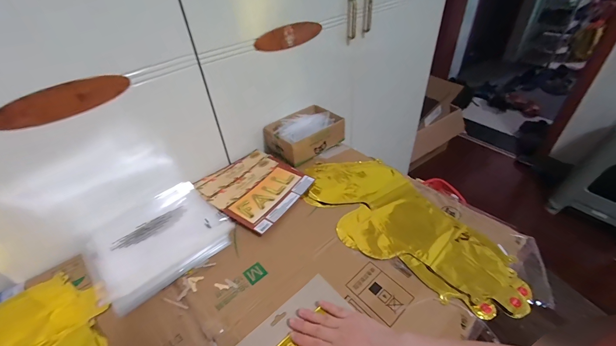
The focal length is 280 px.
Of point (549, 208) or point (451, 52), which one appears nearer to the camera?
point (549, 208)

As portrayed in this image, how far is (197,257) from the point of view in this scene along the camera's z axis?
51.9 centimetres

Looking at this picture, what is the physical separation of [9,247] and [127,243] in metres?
0.180

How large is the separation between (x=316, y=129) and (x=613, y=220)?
172.1 cm

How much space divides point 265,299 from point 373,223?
0.243 metres

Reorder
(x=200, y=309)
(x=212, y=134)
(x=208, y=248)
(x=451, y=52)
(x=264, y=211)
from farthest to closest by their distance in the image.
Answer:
(x=451, y=52), (x=212, y=134), (x=264, y=211), (x=208, y=248), (x=200, y=309)

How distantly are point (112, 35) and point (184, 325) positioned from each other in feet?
2.030

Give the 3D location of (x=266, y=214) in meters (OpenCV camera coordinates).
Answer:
(-0.086, 0.087, 0.585)

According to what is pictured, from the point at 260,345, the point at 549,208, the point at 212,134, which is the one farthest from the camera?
the point at 549,208

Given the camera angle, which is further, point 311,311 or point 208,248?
point 208,248

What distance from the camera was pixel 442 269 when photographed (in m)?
0.480

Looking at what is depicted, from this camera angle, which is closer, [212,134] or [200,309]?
[200,309]

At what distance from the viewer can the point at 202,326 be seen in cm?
43.1

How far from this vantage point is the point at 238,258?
51.7 cm

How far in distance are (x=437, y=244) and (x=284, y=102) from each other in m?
0.800

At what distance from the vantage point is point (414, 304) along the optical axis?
0.439 meters

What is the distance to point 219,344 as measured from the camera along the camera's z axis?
0.414 meters

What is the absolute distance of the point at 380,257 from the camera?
0.502 m

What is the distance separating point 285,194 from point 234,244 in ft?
0.516

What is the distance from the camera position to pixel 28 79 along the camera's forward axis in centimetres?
56.1

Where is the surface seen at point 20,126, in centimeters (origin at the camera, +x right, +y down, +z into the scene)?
(-43.7, -7.0, 42.7)

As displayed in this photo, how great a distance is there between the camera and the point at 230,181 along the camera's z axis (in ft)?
2.224

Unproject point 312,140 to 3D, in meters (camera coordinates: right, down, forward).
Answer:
(0.012, -0.083, 0.718)
